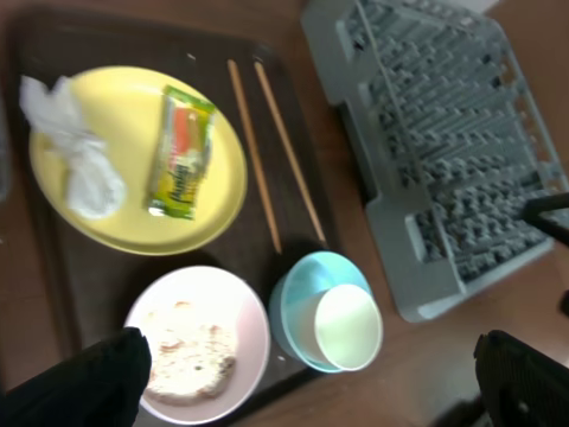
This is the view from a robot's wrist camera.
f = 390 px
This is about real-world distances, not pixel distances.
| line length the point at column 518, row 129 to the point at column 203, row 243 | 730mm |
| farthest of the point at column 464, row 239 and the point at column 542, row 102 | The point at column 542, row 102 |
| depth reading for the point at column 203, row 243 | 365mm |
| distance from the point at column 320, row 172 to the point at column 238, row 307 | 219mm |
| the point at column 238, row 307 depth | 355mm |
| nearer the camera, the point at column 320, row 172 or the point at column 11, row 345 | The point at column 11, row 345 |
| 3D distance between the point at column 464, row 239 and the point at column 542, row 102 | 435mm |
